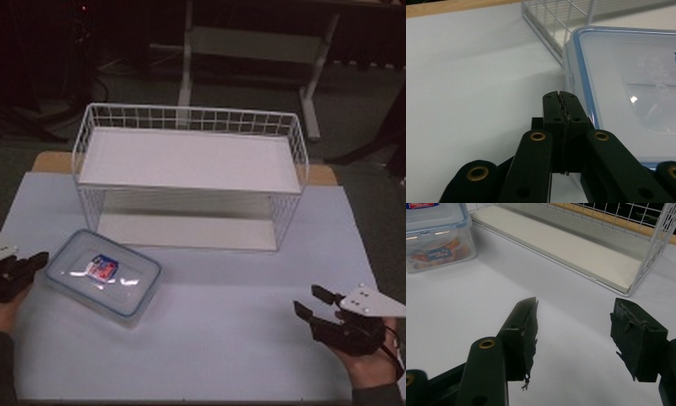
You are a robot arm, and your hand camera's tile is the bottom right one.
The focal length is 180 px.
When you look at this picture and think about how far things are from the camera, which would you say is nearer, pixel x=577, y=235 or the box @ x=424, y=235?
box @ x=424, y=235

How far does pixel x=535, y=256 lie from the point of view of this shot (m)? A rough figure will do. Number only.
0.34

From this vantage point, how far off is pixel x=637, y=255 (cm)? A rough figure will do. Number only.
31

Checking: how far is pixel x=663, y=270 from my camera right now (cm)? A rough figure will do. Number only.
30

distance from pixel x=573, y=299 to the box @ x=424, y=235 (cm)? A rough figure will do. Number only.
23

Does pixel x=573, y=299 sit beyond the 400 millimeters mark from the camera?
No.

